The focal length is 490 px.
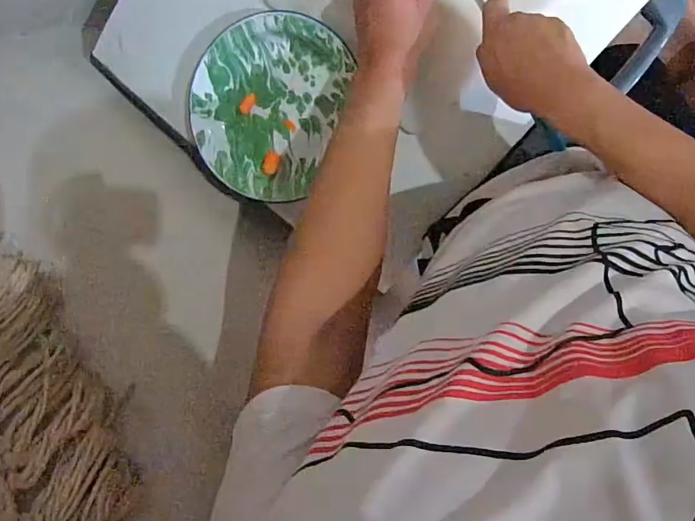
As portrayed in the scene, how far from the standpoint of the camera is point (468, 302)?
0.908 feet

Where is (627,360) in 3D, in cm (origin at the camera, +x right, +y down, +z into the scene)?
(12.6, 4.8, 19.2)

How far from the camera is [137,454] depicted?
281 mm

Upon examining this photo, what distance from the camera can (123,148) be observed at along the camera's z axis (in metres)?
0.529

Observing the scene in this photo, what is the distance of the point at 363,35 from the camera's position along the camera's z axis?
0.430 m

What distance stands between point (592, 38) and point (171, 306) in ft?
1.717

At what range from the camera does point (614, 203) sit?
1.000 ft

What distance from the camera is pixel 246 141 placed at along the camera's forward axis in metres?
0.566

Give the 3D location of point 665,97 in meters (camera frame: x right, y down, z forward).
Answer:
(0.740, -0.396, 0.927)

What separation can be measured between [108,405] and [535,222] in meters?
0.323

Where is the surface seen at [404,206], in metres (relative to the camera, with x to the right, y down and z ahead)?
(0.063, -0.060, 0.540)

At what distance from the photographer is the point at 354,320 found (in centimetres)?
37.7

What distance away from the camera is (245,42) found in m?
0.508

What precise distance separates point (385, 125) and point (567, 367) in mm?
287

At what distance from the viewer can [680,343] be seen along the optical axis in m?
0.187
